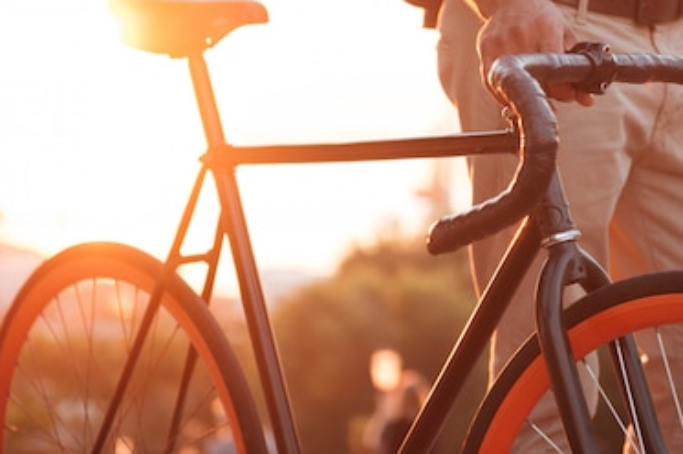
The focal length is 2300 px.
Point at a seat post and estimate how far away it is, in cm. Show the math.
Pixel: (205, 101)
Opposite edges: (195, 54), (216, 147)
Size in pixels = √((216 − 195)² + (147 − 54)²) = 95 px
Actual size ≈ 15.7 cm
Depth = focal length × actual size / size in pixels = 2300 × 15.7 / 95 = 380.1 cm
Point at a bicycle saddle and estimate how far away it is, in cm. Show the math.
Pixel: (180, 21)
Opposite edges: (118, 21), (266, 21)
Size in pixels = 266 − 118 = 148 px
Actual size ≈ 24.2 cm
Depth = focal length × actual size / size in pixels = 2300 × 24.2 / 148 = 376.1 cm
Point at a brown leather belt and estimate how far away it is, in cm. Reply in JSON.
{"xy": [628, 0], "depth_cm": 350.6}
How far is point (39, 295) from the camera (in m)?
4.10
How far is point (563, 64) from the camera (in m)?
2.98
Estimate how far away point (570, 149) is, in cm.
345.9
